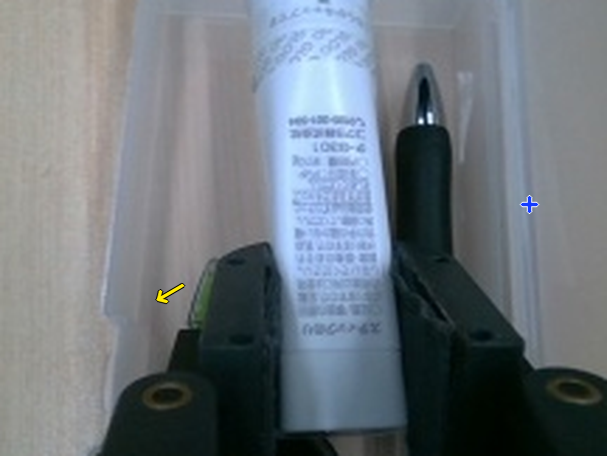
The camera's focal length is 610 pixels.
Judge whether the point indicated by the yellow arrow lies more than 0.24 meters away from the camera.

no

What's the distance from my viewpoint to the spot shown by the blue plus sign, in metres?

0.134 meters

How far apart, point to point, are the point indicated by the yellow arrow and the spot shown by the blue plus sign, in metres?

0.082 meters

